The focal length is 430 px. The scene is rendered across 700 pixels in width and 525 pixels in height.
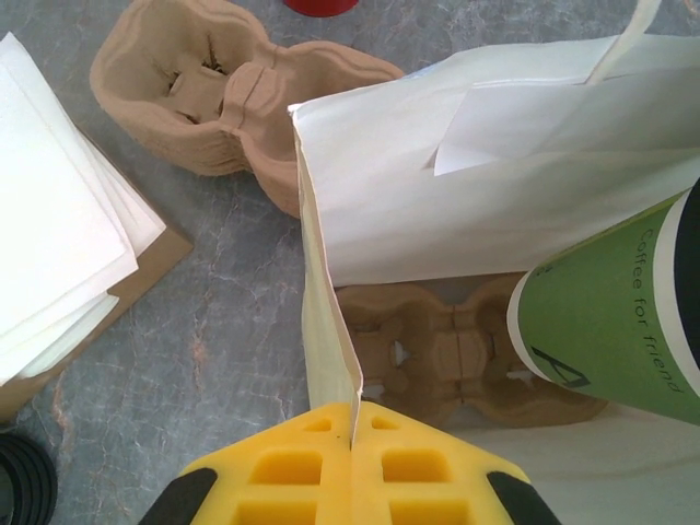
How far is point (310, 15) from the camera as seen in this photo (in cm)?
40.5

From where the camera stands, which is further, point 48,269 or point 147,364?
point 147,364

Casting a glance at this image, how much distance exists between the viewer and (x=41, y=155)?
306mm

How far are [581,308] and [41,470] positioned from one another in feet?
1.151

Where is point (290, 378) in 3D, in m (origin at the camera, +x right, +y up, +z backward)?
(-0.043, -0.091, -0.337)

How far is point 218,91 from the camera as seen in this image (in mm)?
319

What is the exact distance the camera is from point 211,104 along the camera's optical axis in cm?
31.7

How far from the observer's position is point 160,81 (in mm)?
311

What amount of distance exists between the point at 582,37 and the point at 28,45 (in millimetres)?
517

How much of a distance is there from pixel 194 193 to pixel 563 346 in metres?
0.305

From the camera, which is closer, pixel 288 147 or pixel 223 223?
pixel 288 147

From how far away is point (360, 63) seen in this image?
0.281 m

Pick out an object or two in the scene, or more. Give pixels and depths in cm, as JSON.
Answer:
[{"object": "brown pulp cup carrier", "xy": [459, 356], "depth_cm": 29.9}, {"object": "green paper cup", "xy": [613, 317], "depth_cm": 13.8}]

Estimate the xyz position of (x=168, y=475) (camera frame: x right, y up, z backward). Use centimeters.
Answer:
(-13.2, -15.9, -32.1)

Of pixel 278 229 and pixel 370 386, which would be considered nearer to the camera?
pixel 370 386

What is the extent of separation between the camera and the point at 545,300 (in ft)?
0.607

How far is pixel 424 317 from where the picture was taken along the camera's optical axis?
303 mm
